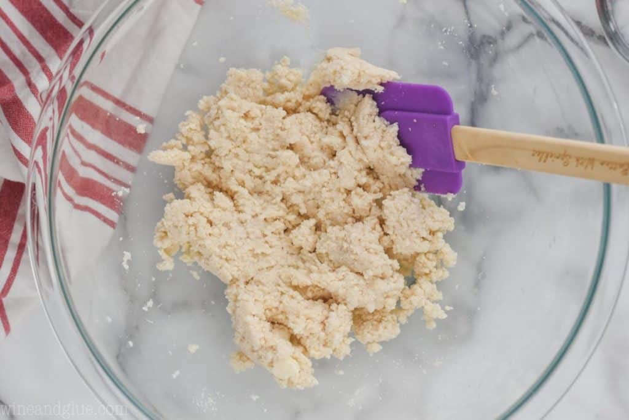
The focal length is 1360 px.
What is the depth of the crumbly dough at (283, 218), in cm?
60.3
